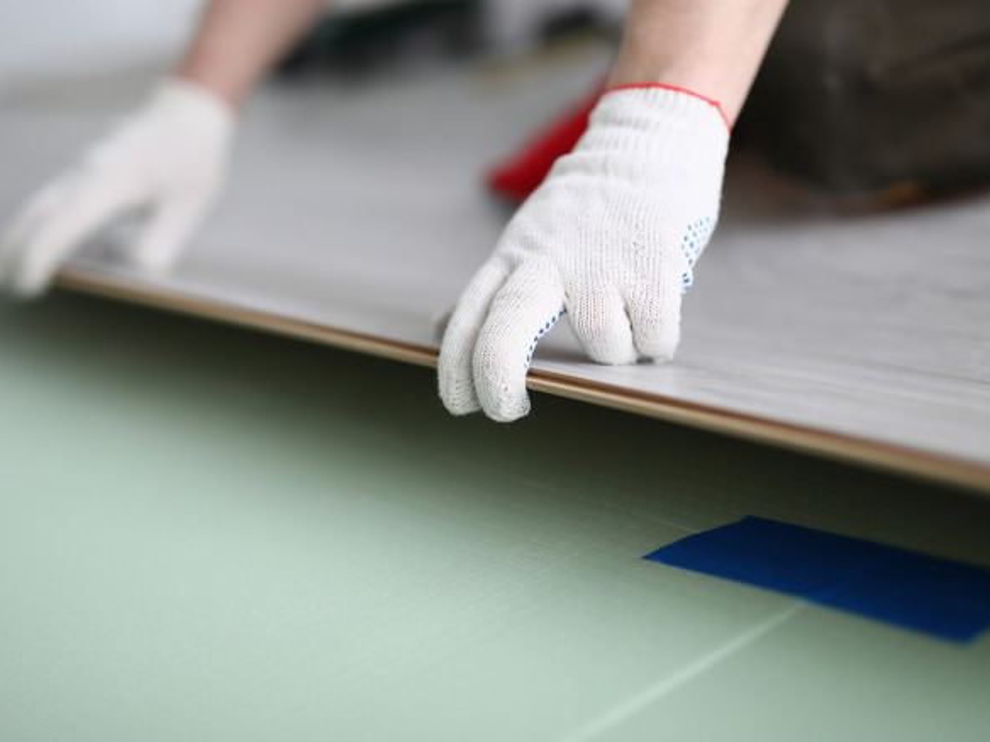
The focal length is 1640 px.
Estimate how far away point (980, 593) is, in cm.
74.3
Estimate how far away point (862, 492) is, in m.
0.831
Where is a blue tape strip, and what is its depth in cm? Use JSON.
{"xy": [860, 578], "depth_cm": 76.4}
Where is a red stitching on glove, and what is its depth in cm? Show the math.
Pixel: (675, 90)
Opposite edges: (614, 85), (731, 122)
Size in the image = sqrt((731 - 614)**2 + (122 - 85)**2) = 123 px
True size ~ 6.2 cm
Distance from the camera = focal length * true size / size in the image = 1640 * 6.2 / 123 = 82.7 cm
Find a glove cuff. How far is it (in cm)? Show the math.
Pixel: (656, 126)
Opposite edges: (590, 121), (728, 131)
Size in the image = sqrt((728 - 590)**2 + (131 - 121)**2) = 138 px
True size ~ 6.9 cm
Distance from the camera = focal length * true size / size in the image = 1640 * 6.9 / 138 = 82.0 cm
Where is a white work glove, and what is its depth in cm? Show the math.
Pixel: (592, 251)
Opposite edges: (456, 414), (714, 105)
Size in the image = sqrt((714 - 456)**2 + (414 - 105)**2) = 403 px
True size ~ 19.7 cm
Distance from the camera = focal length * true size / size in the image = 1640 * 19.7 / 403 = 80.2 cm
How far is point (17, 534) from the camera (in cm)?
88.5
